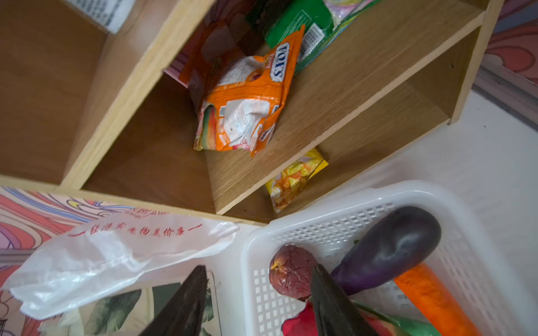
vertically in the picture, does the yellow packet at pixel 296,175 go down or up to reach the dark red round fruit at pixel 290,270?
down
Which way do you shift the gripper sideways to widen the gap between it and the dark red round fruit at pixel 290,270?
left
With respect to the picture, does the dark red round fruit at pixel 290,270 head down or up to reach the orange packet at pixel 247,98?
up
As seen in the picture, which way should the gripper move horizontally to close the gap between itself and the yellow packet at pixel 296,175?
right
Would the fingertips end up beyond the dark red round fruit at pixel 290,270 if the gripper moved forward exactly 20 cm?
yes
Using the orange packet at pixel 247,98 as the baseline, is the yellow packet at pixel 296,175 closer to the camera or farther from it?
farther
